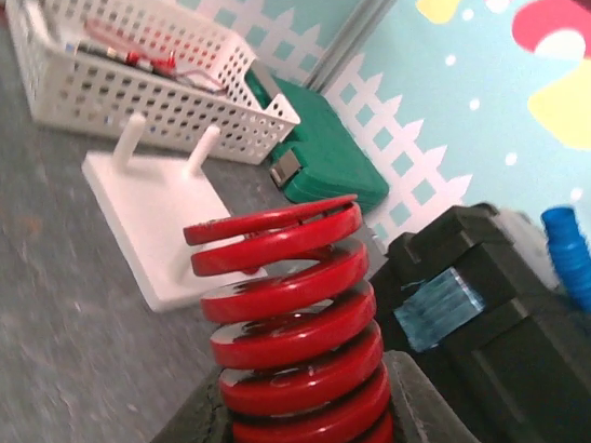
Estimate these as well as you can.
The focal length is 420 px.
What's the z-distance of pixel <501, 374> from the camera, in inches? That's 12.7 inches.
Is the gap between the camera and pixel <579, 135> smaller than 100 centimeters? Yep
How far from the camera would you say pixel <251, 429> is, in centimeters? I'd estimate 7.1 centimeters.
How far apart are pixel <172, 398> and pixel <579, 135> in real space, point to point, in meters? roughly 0.513 meters
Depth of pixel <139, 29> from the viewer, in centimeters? About 54.1 centimeters.
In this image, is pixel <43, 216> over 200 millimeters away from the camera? Yep
